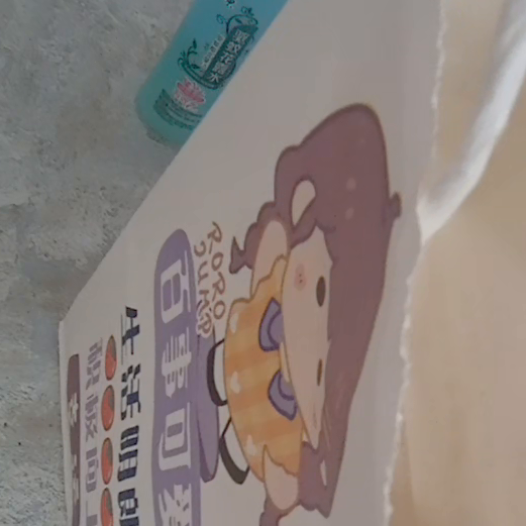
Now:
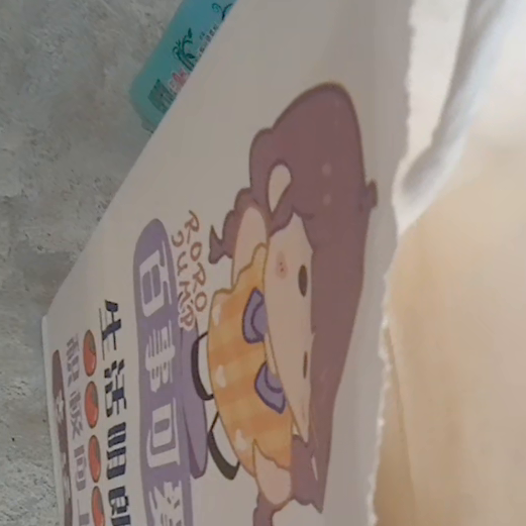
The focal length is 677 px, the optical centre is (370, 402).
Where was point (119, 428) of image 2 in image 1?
[132, 431]
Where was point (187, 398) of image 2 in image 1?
[201, 403]
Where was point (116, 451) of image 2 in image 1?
[128, 454]
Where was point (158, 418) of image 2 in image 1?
[171, 422]
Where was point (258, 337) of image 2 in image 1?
[274, 345]
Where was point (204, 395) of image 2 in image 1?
[218, 400]
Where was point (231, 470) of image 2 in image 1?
[240, 475]
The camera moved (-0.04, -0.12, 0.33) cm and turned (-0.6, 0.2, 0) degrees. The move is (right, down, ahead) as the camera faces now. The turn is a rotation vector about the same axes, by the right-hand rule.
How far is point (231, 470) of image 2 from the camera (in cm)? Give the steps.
In image 1: (240, 475)
Lens distortion: small
Corrected for the turn = (240, 475) rotated by (0.6, -0.2, 0) degrees = (238, 468)
Disparity in x = 238 − 231 = 7 px, too small to triangulate
Depth by eye ≈ 14.0 cm
